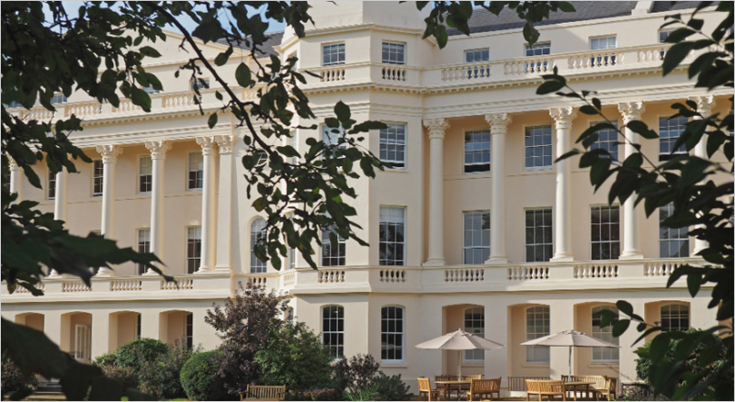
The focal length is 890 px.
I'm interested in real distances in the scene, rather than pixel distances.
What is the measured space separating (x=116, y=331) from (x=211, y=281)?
5862 millimetres

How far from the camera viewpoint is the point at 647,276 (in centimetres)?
3203

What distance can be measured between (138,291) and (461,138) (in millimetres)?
15852

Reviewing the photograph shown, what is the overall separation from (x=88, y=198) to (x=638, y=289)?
25909mm

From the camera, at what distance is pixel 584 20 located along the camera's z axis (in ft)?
121

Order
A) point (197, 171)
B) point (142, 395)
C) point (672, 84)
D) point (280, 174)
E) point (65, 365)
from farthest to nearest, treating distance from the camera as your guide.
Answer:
point (197, 171) → point (672, 84) → point (280, 174) → point (142, 395) → point (65, 365)

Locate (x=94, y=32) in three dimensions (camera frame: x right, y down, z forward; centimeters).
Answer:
(-188, -116, 609)

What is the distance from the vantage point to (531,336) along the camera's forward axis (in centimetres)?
3450

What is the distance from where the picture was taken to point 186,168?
41.6m

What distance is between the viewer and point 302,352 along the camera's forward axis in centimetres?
3008

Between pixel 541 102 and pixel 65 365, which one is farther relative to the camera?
pixel 541 102

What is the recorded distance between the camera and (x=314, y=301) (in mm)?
34250

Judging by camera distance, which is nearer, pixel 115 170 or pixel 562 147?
pixel 562 147

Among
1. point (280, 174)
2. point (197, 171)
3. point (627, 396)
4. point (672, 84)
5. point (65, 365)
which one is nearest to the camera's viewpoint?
point (65, 365)

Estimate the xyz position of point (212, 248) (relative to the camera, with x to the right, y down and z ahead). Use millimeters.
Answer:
(-6816, 2083, 39094)

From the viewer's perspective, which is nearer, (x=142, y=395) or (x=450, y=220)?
(x=142, y=395)

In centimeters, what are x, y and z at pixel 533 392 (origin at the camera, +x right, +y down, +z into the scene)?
(547, 632, 2928)

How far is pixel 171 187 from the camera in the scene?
4159cm

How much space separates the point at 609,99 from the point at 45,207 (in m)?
27.0

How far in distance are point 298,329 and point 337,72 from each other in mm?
10483

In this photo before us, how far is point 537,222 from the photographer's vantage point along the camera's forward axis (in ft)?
115

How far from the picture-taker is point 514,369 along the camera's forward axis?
3416cm

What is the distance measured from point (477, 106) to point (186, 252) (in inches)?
598
